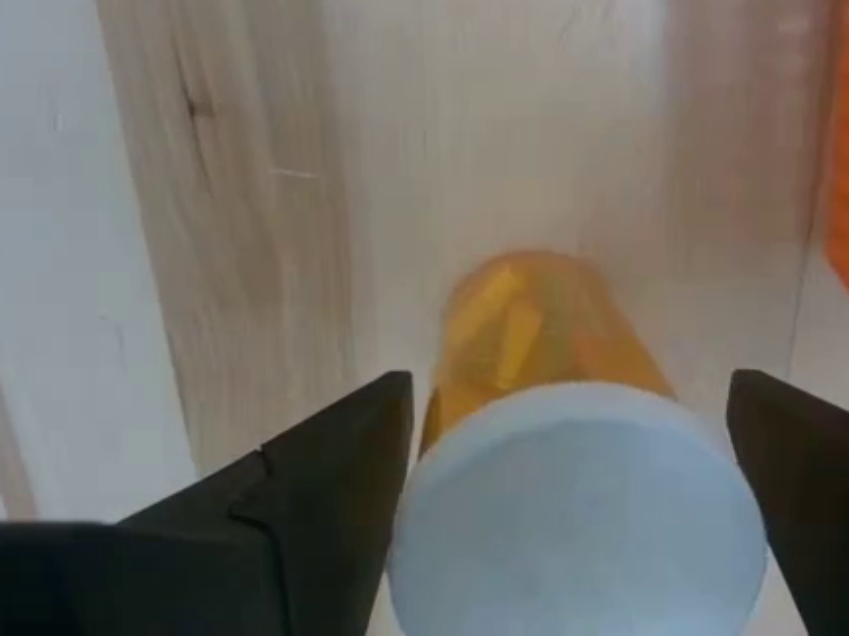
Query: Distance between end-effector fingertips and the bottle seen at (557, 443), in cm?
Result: Approx. 4.2 cm
